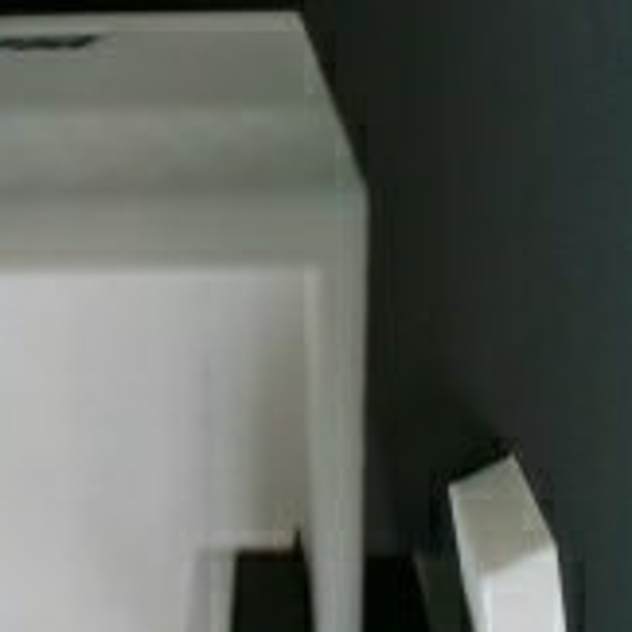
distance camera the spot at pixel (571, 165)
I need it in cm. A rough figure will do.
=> The spot at pixel (571, 165) appears at a camera distance of 18 cm.
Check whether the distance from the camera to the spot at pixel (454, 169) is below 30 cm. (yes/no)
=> yes
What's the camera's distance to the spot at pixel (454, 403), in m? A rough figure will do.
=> The spot at pixel (454, 403) appears at a camera distance of 0.19 m.
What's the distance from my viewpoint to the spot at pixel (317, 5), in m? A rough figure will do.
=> From where the picture was taken, the spot at pixel (317, 5) is about 0.17 m away.
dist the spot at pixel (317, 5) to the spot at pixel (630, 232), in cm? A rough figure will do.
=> The estimated distance from the spot at pixel (630, 232) to the spot at pixel (317, 5) is 10 cm.
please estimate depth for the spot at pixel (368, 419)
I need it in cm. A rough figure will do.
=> The depth of the spot at pixel (368, 419) is 19 cm.
